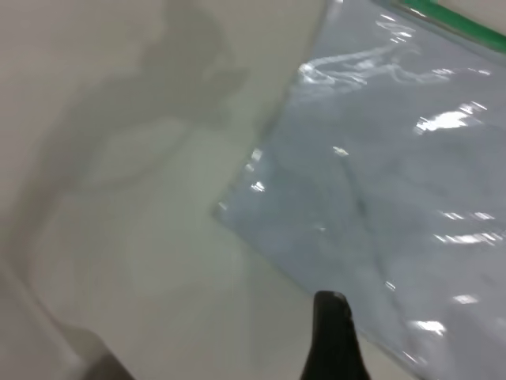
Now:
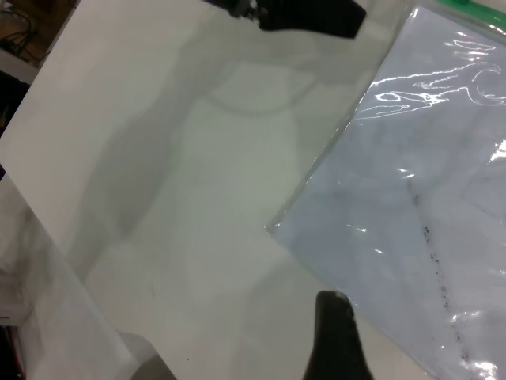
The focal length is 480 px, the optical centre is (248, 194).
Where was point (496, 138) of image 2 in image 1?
[418, 115]
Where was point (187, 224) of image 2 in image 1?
[130, 213]
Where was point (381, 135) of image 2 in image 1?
[315, 116]
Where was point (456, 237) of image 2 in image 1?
[387, 207]
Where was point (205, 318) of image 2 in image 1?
[153, 305]
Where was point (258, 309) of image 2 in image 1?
[206, 292]
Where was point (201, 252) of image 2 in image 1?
[146, 240]
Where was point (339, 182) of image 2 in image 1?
[278, 163]
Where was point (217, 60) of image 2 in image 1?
[151, 47]
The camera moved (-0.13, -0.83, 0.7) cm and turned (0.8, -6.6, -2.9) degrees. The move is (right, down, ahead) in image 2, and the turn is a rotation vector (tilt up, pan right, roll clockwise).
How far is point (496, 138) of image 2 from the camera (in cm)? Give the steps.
Same point in image 1: (418, 115)
Lens distortion: small
With the camera's turn undone = (418, 115) rotated by (-0.8, 6.6, 2.9) degrees = (487, 129)
Parallax in x = 487 - 496 = -9 px, too small to triangulate
Depth by eye: about 33.0 cm
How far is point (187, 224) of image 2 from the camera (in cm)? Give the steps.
Same point in image 1: (130, 213)
Lens distortion: small
With the camera's turn undone = (130, 213) rotated by (-0.8, 6.6, 2.9) degrees = (186, 215)
Parallax in y = 215 - 224 = -9 px, too small to triangulate
Depth by eye: about 47.2 cm
